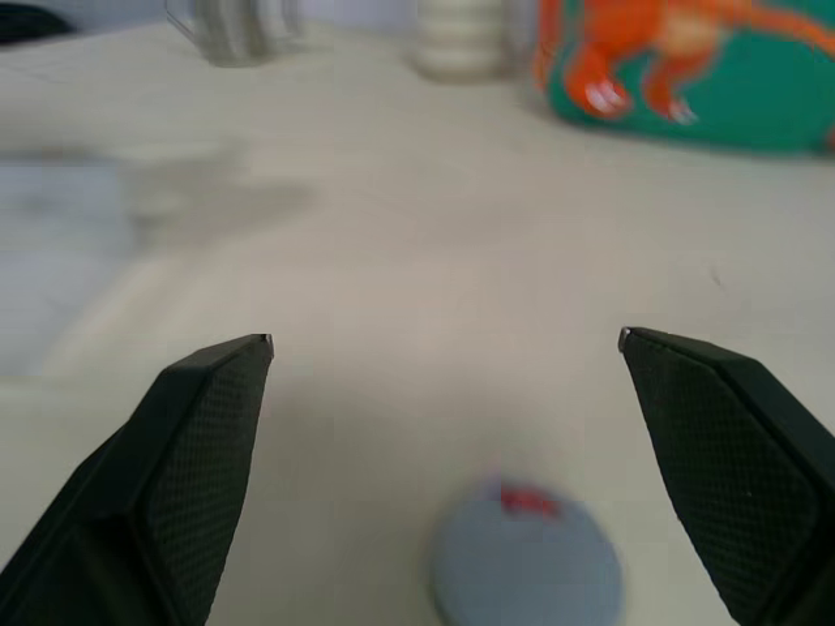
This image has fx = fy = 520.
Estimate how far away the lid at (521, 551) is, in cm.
14.1
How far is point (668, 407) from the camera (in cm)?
8.7
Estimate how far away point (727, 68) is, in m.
0.350
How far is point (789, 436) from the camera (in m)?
0.063
